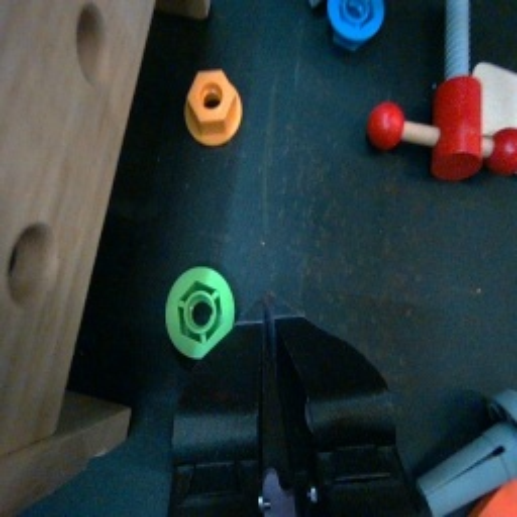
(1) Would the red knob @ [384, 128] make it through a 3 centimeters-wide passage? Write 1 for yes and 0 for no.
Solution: 1
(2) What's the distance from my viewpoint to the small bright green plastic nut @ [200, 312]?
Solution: In camera coordinates, the small bright green plastic nut @ [200, 312] has a depth of 16.8 centimeters.
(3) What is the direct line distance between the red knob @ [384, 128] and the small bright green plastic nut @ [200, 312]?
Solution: Going straight from the red knob @ [384, 128] to the small bright green plastic nut @ [200, 312] covers 12.6 centimeters.
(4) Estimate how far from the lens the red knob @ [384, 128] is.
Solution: The depth of the red knob @ [384, 128] is 17.5 centimeters.
